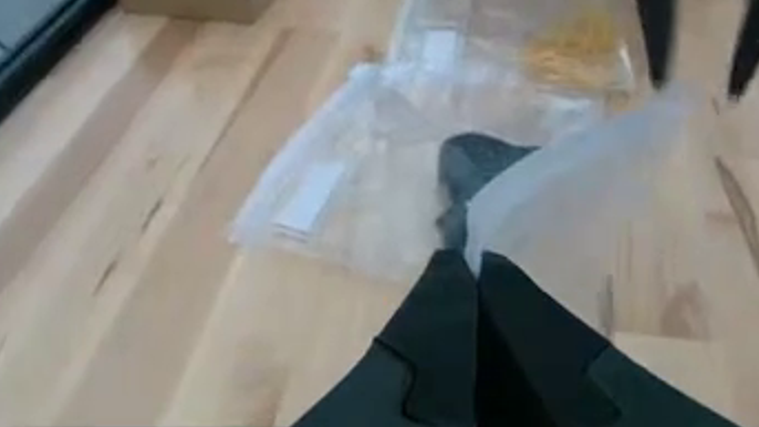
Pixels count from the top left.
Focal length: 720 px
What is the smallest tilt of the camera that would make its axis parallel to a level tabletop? roughly 45°
